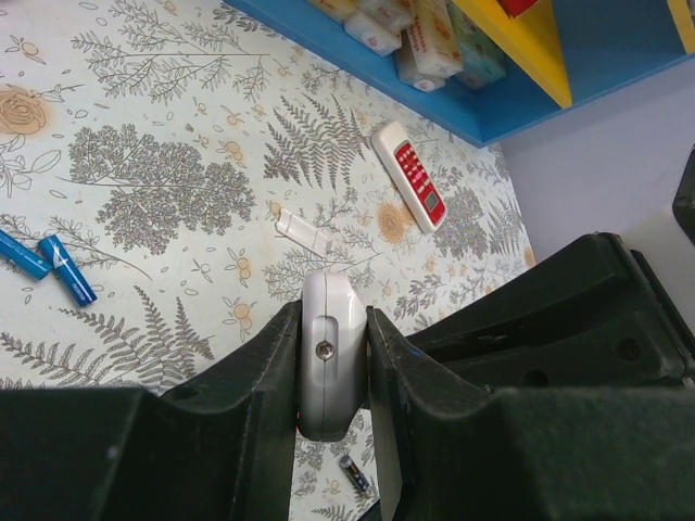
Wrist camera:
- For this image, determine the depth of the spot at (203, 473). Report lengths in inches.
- 1.9 inches.
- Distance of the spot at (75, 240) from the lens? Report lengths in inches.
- Somewhere near 9.8 inches.
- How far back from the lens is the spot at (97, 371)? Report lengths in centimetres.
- 24.4 centimetres.
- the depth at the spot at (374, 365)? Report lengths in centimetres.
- Close to 10.7 centimetres.
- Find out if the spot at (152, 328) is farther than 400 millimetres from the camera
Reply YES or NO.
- NO
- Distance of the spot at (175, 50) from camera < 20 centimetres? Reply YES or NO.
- NO
